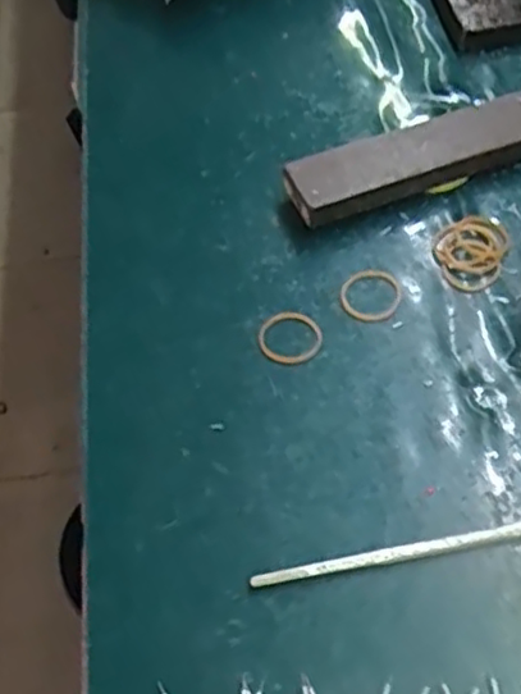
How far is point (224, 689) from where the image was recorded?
0.298 metres

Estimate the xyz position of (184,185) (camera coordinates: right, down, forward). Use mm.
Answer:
(-41, -88, 448)

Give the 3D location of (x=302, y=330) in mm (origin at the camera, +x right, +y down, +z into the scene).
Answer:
(21, -7, 389)

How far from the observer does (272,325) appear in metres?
0.390

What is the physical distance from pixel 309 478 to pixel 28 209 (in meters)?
1.161

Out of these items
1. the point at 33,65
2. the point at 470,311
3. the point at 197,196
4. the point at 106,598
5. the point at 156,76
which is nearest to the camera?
the point at 106,598

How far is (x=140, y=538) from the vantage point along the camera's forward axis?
0.336 metres

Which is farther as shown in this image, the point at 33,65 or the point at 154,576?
the point at 33,65

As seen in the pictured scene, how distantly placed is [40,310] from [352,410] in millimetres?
1013

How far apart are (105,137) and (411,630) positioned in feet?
1.064

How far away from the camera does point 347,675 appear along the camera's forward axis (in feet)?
0.982

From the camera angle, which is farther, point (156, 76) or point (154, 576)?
point (156, 76)

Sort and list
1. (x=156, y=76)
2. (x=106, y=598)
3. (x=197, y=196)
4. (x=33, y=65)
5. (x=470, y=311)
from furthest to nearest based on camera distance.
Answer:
(x=33, y=65) → (x=156, y=76) → (x=197, y=196) → (x=470, y=311) → (x=106, y=598)

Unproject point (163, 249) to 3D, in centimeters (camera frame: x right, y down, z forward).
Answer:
(-5.1, -5.1, 42.8)

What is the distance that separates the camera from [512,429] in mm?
351

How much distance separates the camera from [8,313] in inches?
50.68

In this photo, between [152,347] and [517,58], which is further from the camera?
[517,58]

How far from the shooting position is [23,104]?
148.7 centimetres

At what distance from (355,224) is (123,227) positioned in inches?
4.99

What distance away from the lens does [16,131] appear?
4.827 ft

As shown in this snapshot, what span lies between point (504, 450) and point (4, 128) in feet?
4.414

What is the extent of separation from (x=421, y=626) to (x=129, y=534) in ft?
0.412

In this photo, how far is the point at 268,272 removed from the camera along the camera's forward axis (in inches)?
16.03
